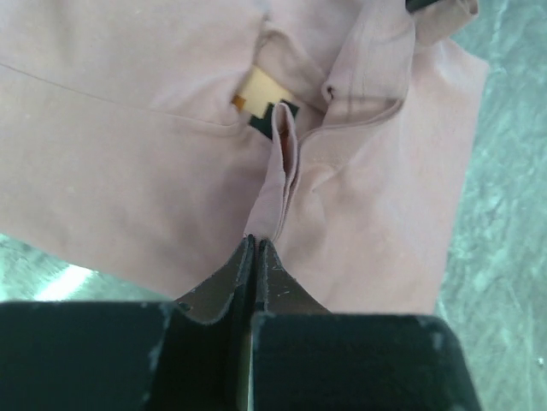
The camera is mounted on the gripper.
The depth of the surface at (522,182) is 0.30 m.
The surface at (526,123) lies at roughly 0.31 m from the camera.
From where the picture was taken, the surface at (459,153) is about 0.27 m away.
